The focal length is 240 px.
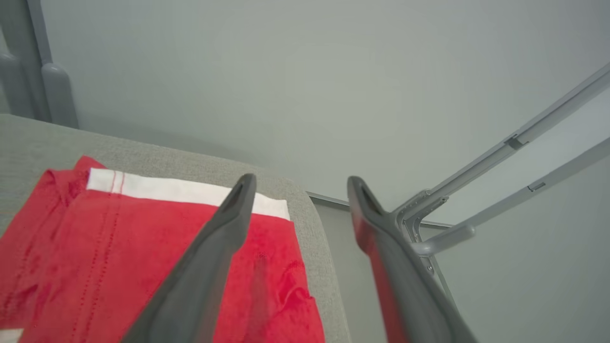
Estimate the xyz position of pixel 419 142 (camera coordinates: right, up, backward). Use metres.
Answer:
(0.332, 0.077, -0.674)

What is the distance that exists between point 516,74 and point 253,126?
2.056ft

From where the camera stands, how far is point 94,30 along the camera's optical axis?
35.9 centimetres

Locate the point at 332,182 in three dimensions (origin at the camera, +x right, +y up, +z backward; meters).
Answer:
(0.094, -0.045, -0.776)

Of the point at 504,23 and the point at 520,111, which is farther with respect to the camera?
the point at 520,111

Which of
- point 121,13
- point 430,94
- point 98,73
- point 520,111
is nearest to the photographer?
point 121,13

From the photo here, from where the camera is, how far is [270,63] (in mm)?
445

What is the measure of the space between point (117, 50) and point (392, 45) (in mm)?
494

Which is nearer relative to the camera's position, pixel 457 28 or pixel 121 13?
pixel 121 13

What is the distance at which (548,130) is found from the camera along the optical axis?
1.829 feet

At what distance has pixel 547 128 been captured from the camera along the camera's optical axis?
558mm

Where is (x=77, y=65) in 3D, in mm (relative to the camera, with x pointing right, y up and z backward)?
(-401, 182, -395)

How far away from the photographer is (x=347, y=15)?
1.310 ft

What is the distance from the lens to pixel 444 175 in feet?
2.724

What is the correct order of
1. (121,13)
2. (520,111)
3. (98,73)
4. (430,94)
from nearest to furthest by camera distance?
(121,13) → (98,73) → (430,94) → (520,111)

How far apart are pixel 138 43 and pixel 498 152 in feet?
2.837

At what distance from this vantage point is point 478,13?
16.30 inches

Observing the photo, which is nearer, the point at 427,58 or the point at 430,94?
the point at 427,58

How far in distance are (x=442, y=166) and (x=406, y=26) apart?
522 mm

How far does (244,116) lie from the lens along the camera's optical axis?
533mm

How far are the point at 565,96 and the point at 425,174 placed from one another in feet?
1.314

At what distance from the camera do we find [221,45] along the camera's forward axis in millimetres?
409

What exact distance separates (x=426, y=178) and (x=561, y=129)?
377 mm
